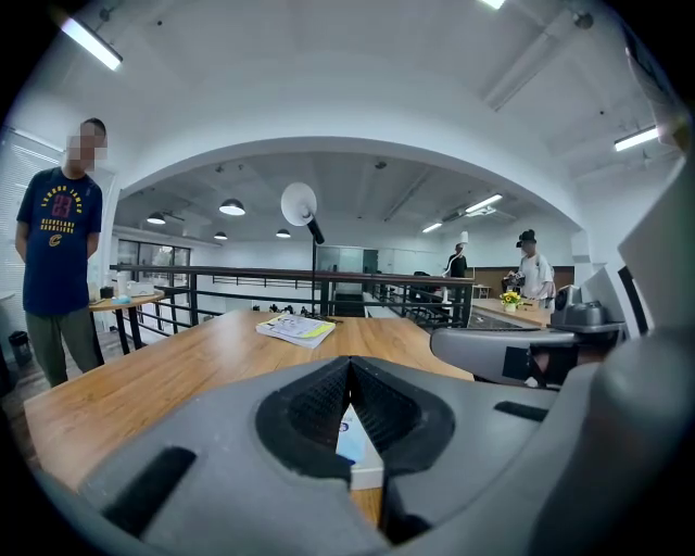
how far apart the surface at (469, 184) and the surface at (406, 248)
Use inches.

~148.8 inches

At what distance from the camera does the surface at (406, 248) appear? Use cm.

~691.6 centimetres

